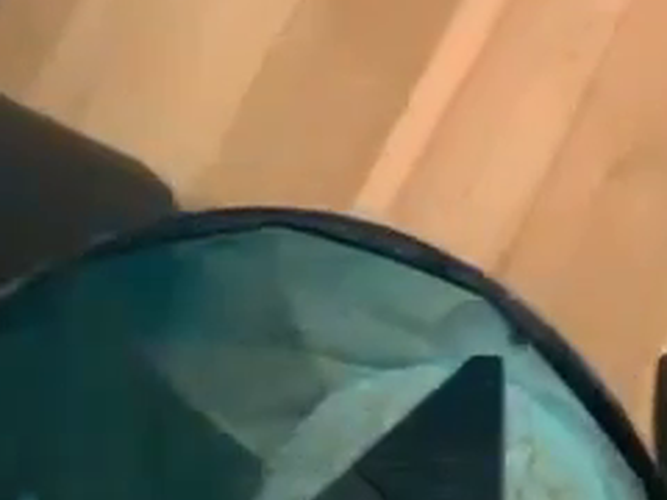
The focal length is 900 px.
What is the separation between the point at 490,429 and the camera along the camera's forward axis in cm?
8.5

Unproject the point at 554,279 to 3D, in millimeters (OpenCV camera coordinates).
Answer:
(60, 8, 238)

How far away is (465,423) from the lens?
0.277 ft

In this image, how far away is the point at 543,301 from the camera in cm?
23.8

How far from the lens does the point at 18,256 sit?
18.7 cm

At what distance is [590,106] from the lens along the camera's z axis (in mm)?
244

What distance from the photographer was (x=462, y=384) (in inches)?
3.71

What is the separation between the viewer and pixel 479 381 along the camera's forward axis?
0.10 meters

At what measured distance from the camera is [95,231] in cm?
21.5

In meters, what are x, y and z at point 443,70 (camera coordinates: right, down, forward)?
(0.032, -0.052, 0.260)

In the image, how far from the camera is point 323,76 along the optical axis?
271 millimetres

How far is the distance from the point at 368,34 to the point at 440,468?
21.2 centimetres

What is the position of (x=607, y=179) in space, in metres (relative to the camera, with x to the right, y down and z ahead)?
(0.075, -0.019, 0.239)

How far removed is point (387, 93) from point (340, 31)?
25 mm

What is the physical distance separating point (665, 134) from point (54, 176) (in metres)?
0.15

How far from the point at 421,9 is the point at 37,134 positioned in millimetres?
116

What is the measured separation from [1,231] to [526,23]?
15.1cm
